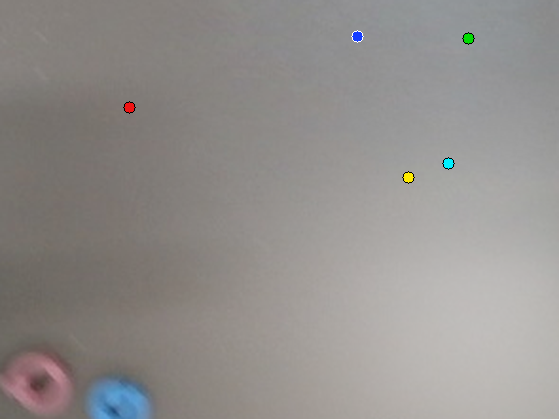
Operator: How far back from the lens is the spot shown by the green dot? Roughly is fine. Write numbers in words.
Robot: four hundred six millimetres
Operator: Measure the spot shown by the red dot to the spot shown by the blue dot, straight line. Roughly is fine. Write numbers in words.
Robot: one hundred twenty-nine millimetres
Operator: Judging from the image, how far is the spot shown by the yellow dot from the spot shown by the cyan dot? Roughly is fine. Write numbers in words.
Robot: twenty-three millimetres
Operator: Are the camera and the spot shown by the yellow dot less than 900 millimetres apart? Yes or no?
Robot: yes
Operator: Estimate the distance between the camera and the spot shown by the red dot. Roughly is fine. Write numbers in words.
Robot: three hundred ninety-three millimetres
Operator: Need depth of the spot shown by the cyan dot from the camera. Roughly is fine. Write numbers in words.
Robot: four hundred nineteen millimetres
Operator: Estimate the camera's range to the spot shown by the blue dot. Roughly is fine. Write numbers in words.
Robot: three hundred ninety-nine millimetres
